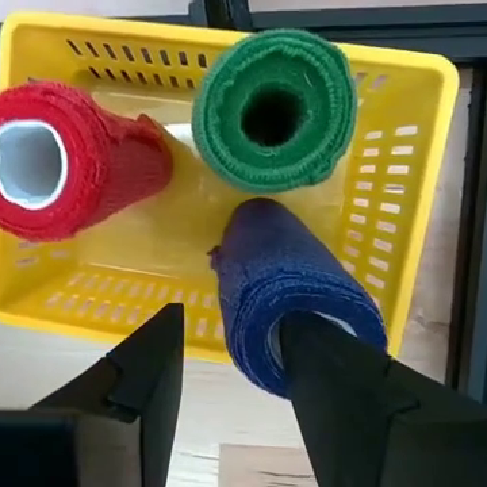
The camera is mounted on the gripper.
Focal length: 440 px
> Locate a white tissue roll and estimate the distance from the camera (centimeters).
This photo doesn't show any white tissue roll.
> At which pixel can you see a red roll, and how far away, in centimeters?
(62,154), 11 cm
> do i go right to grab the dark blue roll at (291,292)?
yes
